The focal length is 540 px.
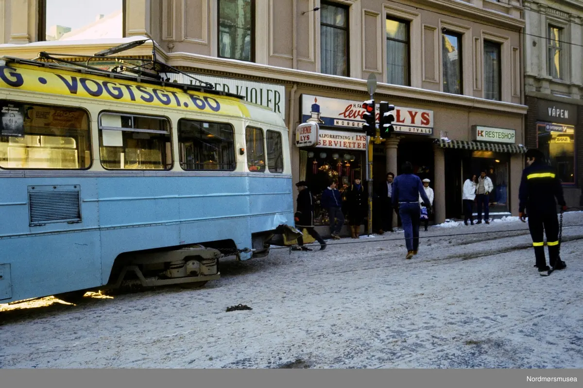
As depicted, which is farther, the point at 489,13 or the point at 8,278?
the point at 489,13

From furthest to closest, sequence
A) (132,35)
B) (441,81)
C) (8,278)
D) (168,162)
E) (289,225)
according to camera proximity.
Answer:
(441,81) > (132,35) > (289,225) > (168,162) > (8,278)

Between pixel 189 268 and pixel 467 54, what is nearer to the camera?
pixel 189 268

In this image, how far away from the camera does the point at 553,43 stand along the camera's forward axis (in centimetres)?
2473

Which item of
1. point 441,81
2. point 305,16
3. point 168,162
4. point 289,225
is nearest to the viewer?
point 168,162

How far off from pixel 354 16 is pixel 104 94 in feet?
40.6

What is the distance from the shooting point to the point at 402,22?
19.5 meters

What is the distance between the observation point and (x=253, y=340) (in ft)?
16.9

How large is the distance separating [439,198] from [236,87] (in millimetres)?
9348

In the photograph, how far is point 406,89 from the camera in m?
18.6

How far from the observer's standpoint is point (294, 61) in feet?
52.5

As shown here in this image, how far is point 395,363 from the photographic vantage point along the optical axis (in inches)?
172

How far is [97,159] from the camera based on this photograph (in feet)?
23.0

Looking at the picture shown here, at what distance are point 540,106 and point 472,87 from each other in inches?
175

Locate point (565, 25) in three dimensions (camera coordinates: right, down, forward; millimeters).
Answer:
(12738, -7853, 25062)

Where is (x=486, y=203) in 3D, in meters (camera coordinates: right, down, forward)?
(6.92, 0.33, 19.19)

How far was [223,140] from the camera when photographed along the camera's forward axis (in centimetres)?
865

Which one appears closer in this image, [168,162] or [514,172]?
[168,162]

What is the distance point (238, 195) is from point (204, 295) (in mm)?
1921

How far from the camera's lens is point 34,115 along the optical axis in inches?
254

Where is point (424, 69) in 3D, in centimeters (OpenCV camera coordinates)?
(490, -457, 1983)

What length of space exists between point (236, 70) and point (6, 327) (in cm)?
1014

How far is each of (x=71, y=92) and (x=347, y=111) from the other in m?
11.3
